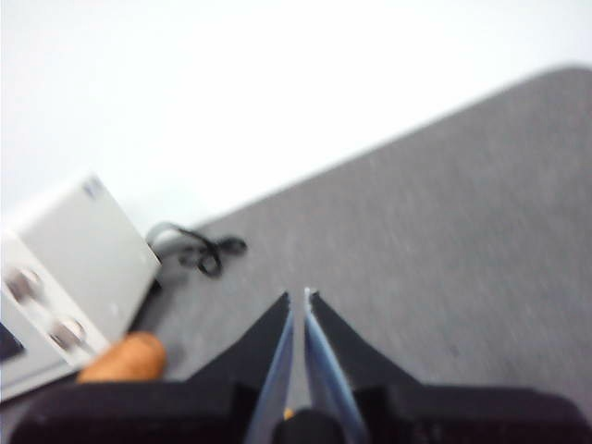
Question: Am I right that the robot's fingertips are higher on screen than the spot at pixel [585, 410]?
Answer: yes

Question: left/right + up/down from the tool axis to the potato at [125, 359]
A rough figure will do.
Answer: left 185 millimetres and down 221 millimetres

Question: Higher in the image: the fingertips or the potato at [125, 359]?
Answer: the fingertips

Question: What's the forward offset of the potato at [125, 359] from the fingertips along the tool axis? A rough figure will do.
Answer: 241 millimetres

